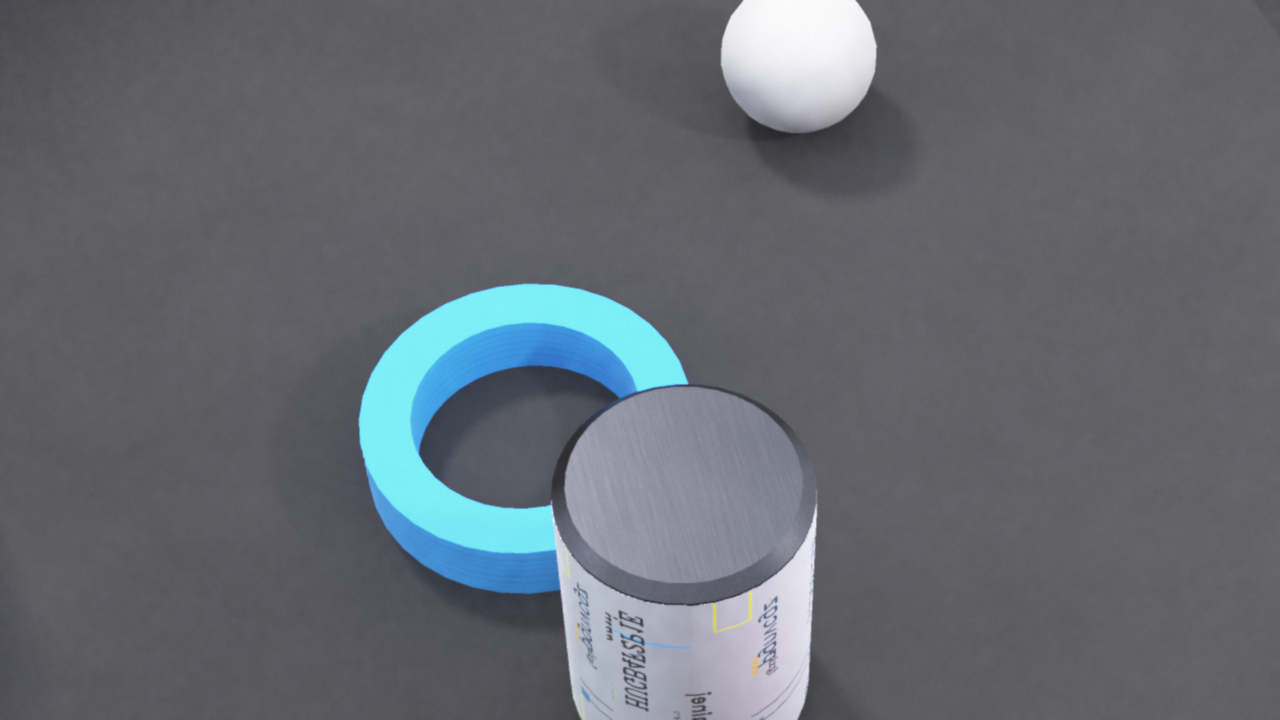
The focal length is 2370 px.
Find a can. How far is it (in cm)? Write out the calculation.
Position in the image: (686, 558)
Edges: (557, 552), (814, 552)
Apparent size = 814 - 557 = 257 px
Actual size: about 7.1 cm
Distance from the camera = focal length * actual size / apparent size = 2370 * 7.1 / 257 = 65.5 cm
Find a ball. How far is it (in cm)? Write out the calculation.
Position in the image: (798, 61)
Edges: (722, 66), (874, 66)
Apparent size = 874 - 722 = 152 px
Actual size: about 5.5 cm
Distance from the camera = focal length * actual size / apparent size = 2370 * 5.5 / 152 = 85.8 cm
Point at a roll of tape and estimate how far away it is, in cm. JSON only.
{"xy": [465, 357], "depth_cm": 80.6}
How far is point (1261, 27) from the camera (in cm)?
90.9
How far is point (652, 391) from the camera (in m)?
0.675
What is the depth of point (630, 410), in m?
0.672
